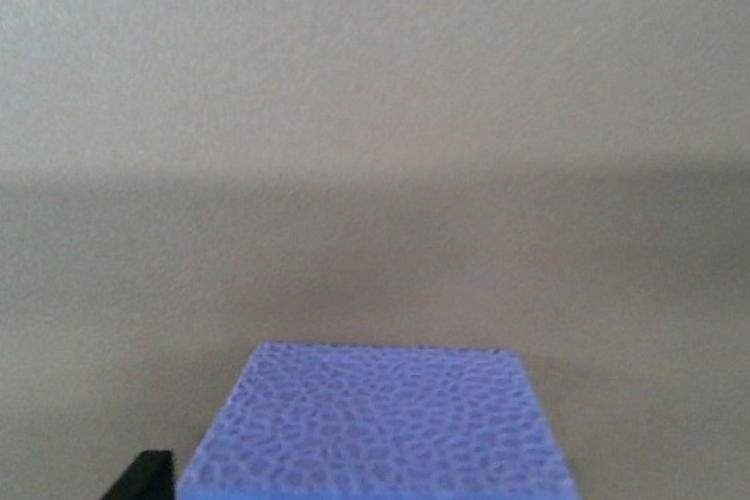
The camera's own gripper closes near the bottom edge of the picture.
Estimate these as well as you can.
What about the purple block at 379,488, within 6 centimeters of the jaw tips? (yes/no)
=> No.
